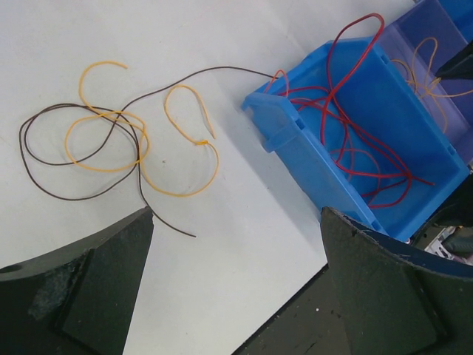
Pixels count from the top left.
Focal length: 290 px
left/right shift for the blue bin located at column 377, row 97: 18.5 cm right
forward distance from fingertips along the gripper's pointing direction to the blue bin located at column 377, row 97: 24.1 cm
